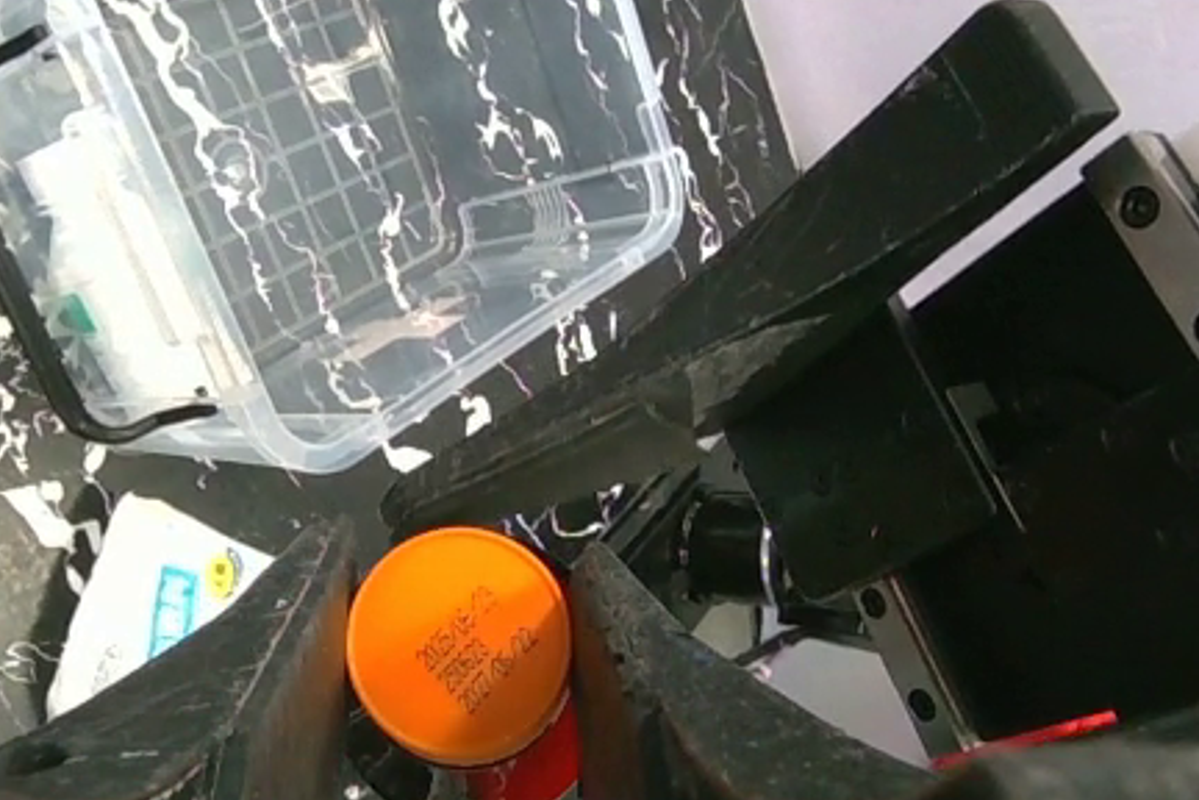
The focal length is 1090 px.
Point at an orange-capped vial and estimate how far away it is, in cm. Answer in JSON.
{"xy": [459, 612], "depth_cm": 13.3}
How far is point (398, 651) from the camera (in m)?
0.130
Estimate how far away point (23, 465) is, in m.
0.368
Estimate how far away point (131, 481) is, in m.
0.395
